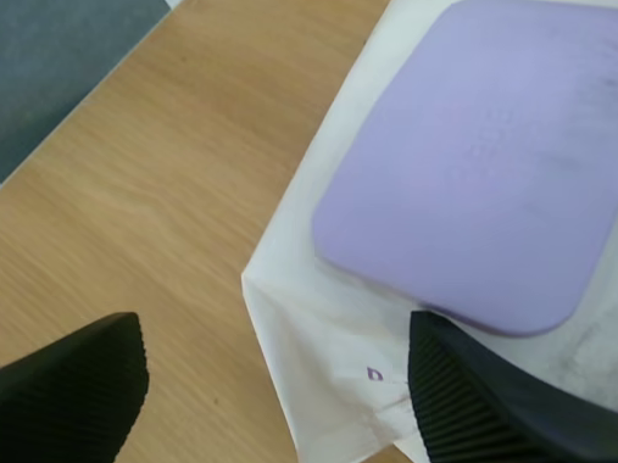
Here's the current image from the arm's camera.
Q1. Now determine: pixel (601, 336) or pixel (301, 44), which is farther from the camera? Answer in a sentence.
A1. Pixel (301, 44) is further away.

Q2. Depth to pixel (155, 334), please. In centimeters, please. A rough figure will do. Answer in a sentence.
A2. Its depth is about 21 cm.

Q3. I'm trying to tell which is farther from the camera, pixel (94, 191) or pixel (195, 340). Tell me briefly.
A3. Looks like pixel (94, 191).

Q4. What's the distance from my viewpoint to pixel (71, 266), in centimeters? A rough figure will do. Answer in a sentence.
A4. Its depth is about 23 cm.

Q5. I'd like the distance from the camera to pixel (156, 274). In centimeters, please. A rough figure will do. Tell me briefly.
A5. Estimated at 22 cm.

